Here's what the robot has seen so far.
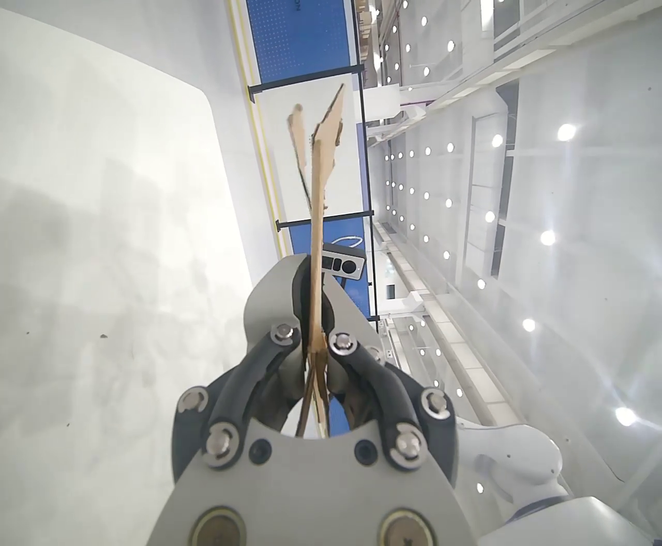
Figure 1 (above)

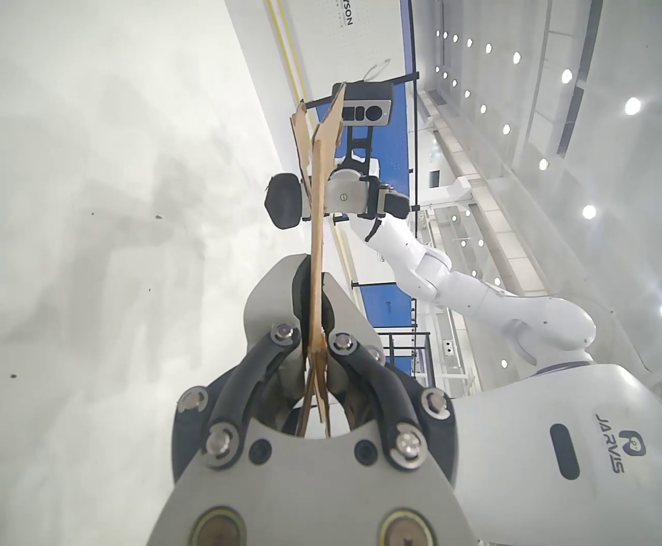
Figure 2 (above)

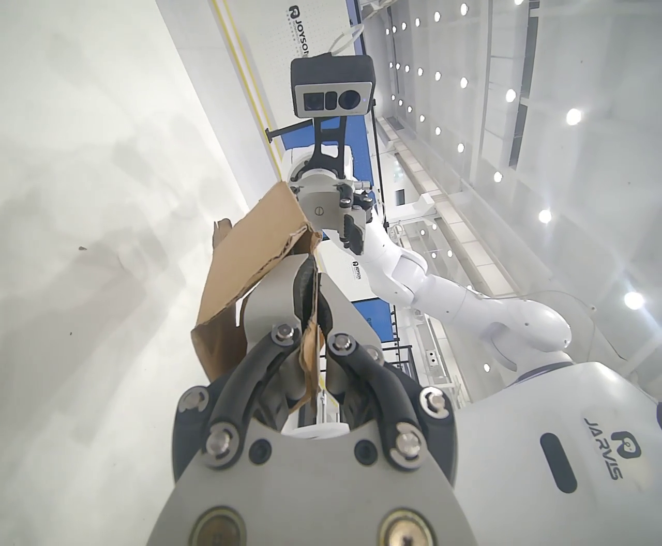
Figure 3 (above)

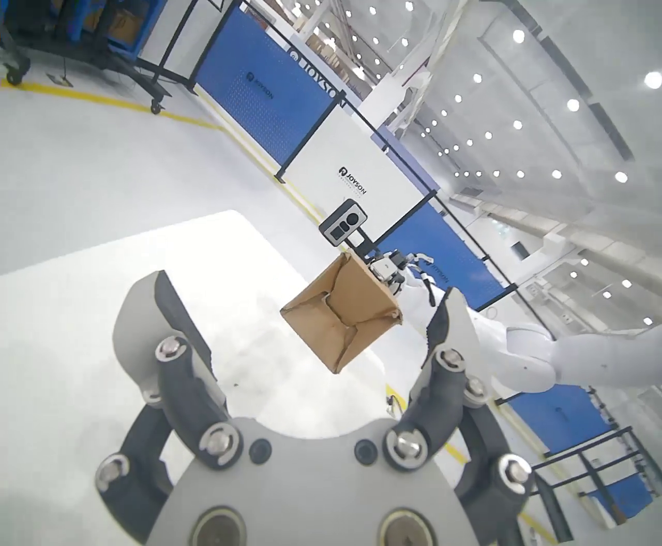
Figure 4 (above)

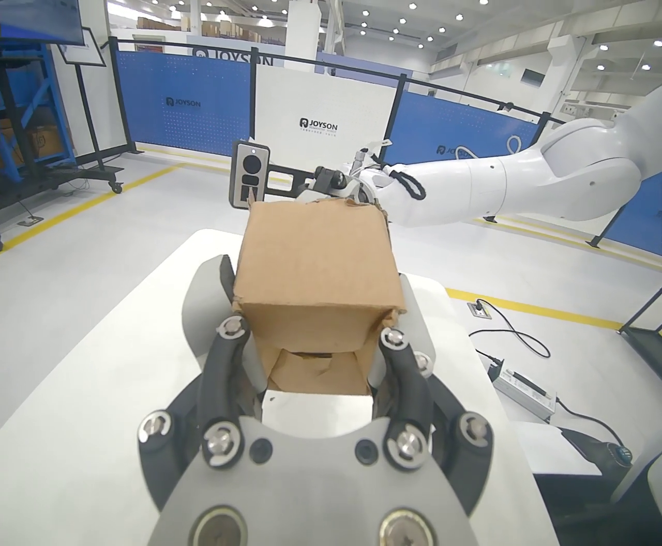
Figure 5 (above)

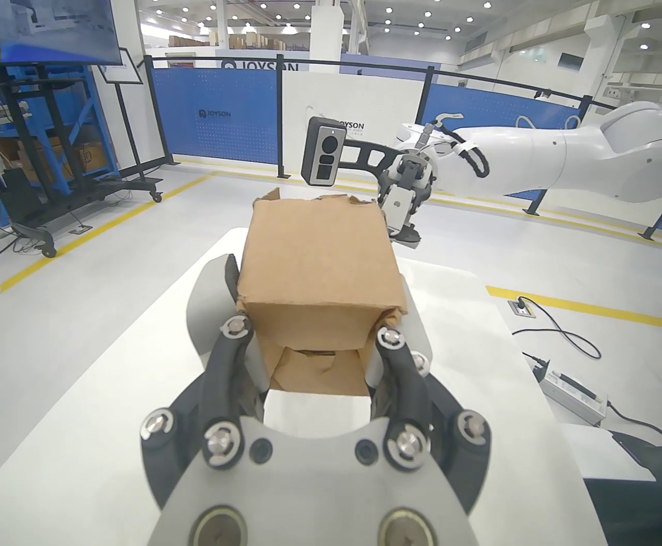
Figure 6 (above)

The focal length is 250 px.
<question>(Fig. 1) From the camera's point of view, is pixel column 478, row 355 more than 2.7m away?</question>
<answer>yep</answer>
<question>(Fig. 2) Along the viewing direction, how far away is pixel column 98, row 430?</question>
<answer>around 0.16m</answer>
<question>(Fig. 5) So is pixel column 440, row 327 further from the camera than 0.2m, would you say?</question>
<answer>yep</answer>
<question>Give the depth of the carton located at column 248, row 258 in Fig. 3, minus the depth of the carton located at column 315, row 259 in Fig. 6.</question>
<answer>0.02m</answer>
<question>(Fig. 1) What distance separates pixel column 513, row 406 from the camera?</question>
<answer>around 4.60m</answer>
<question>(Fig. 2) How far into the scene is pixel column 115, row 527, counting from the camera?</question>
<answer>around 0.16m</answer>
